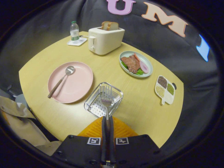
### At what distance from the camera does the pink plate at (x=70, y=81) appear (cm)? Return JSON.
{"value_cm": 29.8}

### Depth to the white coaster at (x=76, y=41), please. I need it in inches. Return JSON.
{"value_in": 17.2}

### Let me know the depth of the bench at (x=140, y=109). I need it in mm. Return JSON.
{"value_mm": 291}

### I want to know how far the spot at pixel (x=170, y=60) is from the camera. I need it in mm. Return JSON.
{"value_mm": 436}

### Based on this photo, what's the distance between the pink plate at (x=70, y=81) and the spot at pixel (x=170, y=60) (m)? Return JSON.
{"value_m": 0.683}

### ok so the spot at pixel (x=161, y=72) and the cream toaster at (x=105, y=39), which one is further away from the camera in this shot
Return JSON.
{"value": "spot at pixel (x=161, y=72)"}

